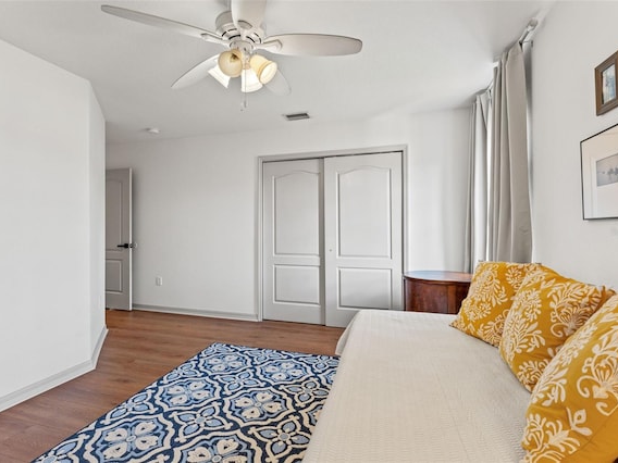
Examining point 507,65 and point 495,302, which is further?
point 507,65

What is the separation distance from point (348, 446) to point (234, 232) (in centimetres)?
356

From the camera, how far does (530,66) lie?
218 cm

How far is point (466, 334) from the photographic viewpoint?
1.81m

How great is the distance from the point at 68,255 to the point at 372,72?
2.81 meters

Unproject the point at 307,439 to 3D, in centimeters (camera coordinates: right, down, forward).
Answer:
(-1, 110, 174)

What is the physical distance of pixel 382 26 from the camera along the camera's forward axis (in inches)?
79.2

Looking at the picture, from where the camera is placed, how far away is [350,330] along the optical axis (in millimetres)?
1946

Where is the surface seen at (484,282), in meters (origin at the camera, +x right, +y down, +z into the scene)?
(0.97, 0.28, 1.86)

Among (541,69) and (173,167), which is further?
(173,167)

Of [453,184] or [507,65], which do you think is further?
[453,184]

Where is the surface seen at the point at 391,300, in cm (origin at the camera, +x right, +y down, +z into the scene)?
(92, 78, 373)

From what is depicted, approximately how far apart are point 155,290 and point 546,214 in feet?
14.7

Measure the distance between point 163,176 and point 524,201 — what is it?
164 inches

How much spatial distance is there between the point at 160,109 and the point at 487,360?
11.6ft

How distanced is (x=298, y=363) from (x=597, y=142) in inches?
93.4

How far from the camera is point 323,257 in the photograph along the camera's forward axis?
396 centimetres

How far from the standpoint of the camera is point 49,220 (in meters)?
2.42

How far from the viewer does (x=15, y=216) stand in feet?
7.18

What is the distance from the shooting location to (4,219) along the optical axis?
212cm

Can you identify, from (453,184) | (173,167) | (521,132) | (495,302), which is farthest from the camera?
(173,167)

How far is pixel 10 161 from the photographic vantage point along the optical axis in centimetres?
216

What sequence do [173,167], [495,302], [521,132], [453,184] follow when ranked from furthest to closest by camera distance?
[173,167] → [453,184] → [521,132] → [495,302]
